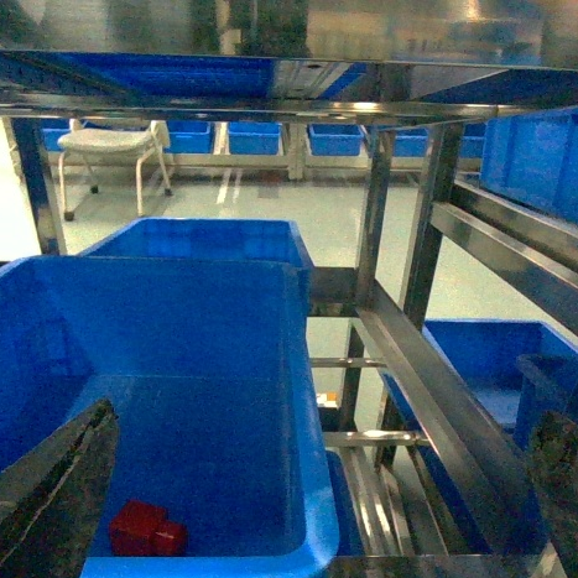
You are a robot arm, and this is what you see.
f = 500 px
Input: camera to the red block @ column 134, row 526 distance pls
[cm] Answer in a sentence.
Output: I'd estimate 38.7 centimeters.
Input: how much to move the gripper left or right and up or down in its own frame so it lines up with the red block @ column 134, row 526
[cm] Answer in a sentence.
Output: It's 12.4 centimeters to the left and 27.2 centimeters down in the gripper's frame.
